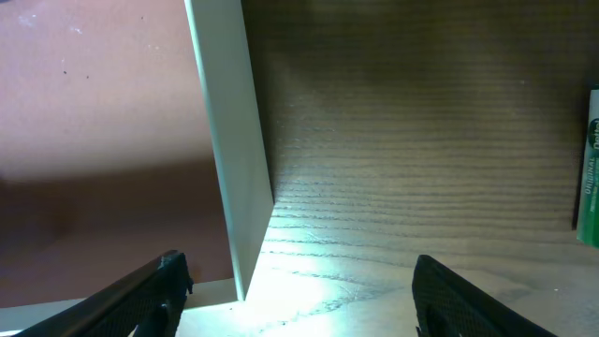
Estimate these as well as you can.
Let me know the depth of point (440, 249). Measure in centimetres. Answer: around 18.5 centimetres
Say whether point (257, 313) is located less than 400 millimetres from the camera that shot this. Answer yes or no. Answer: yes
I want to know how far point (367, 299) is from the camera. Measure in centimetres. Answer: around 19.2 centimetres
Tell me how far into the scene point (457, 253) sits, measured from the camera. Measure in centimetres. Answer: around 18.5 centimetres
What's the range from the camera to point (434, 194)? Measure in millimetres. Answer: around 179 millimetres
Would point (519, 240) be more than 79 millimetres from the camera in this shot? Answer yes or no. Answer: yes
